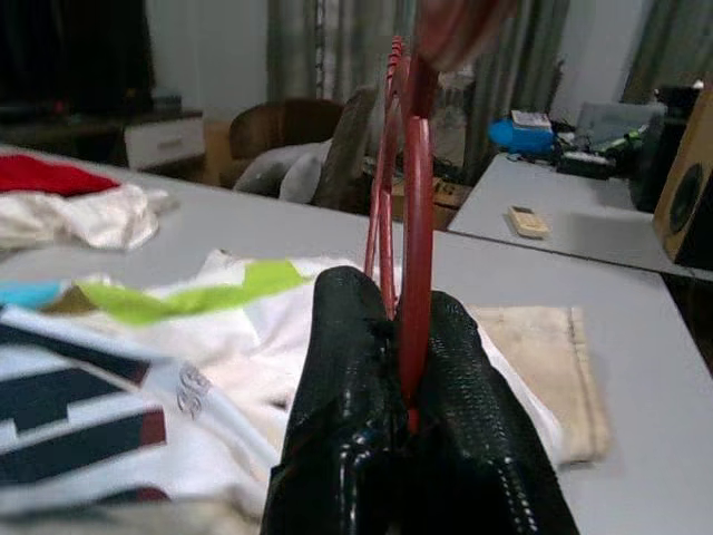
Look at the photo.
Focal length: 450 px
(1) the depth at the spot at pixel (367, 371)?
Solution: Approx. 2.4 in
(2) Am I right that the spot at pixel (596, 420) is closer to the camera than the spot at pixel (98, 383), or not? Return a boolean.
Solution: False
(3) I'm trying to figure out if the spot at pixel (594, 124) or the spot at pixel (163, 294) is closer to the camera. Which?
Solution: The spot at pixel (163, 294)
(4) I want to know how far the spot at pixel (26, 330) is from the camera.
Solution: Approx. 10.2 in
